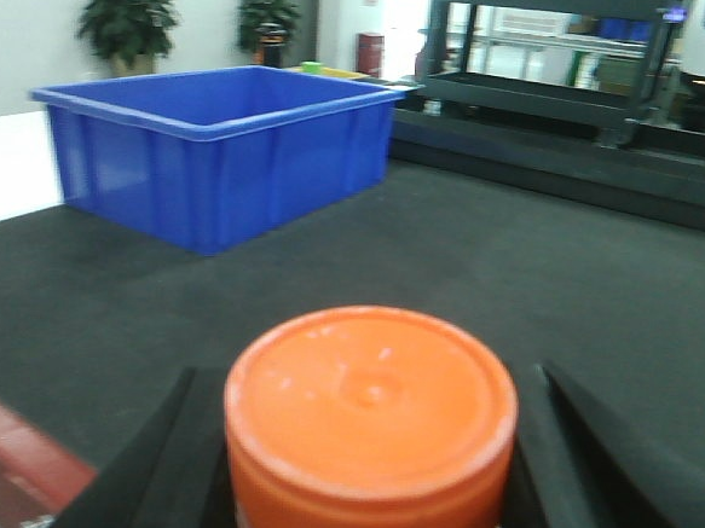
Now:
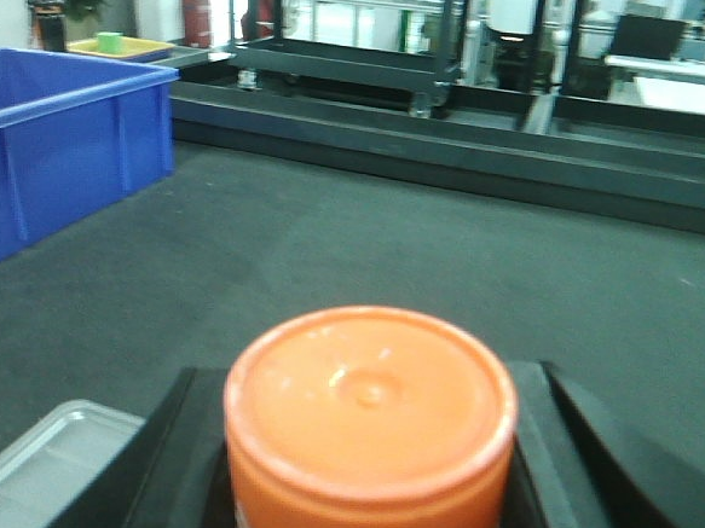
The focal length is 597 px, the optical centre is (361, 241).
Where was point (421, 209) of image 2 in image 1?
[624, 234]
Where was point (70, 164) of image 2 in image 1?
[313, 163]
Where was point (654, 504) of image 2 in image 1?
on the gripper
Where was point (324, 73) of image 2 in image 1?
[509, 105]
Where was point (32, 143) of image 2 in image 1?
[291, 141]
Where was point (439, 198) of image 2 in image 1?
[642, 226]
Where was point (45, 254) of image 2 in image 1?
[288, 236]
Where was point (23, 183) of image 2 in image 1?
[280, 174]
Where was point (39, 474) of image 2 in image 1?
hidden
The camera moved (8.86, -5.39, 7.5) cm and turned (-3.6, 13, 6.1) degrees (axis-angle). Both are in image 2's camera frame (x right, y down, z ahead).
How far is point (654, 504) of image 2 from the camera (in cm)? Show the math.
Same point in image 1: it moves with the camera, so can't triangulate
Depth ≈ 6.7 cm
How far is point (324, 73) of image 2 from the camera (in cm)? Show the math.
Same point in image 1: (509, 105)
Lens distortion: small
With the camera's turn undone = (509, 105) rotated by (3.6, -13, -6.1) degrees = (355, 61)
Parallax in x = 355 - 324 = 31 px
Pixels from centre = 355 - 361 = -6 px
Depth = (focal length · move right - pixels from centre · move ahead) / parallax = (597 · 8.86 - (-6) · 7.5) / 31 = (5289.42 - (-45)) / 31 = 5334.42 / 31 = 172.1 cm
